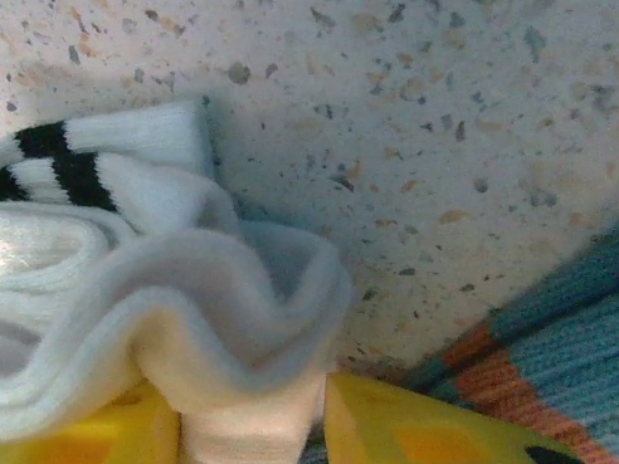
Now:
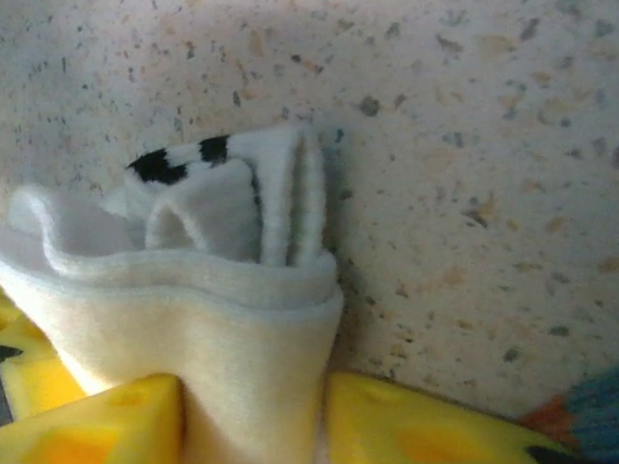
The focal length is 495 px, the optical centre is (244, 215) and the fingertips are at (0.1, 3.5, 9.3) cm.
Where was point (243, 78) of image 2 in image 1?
[81, 31]
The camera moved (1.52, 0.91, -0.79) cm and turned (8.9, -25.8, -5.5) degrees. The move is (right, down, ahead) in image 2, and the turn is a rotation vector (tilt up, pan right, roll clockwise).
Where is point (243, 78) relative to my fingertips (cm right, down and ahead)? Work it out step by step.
In image 1: (81, 31)
Lens distortion: small
Corrected for the turn = (81, 31) rotated by (-8.9, 25.8, 5.5) degrees = (325, 117)
Disparity in x = 325 − 243 = 82 px
Pixels from centre = 325 − 244 = 81 px
Depth = (focal length × move right − pixels from centre × move ahead) / disparity = (495 × 1.52 − 81 × (-0.79)) / 82 = (752.4 − (-63.99)) / 82 = 816.39 / 82 = 10.0 cm
Right of the camera = (x − centre x) × depth / focal length = (243 − 244) × 10.0 / 495 = 0.0 cm
Down from the camera = (y − centre y) × depth / focal length = (78 − 215) × 10.0 / 495 = -2.8 cm
Offset = (right, down, depth) − fingertips = (0.0, -2.8, 10.0) − (0.1, 3.5, 9.3) = (-0.1, -6.3, 0.7) cm
Between the fingers? no
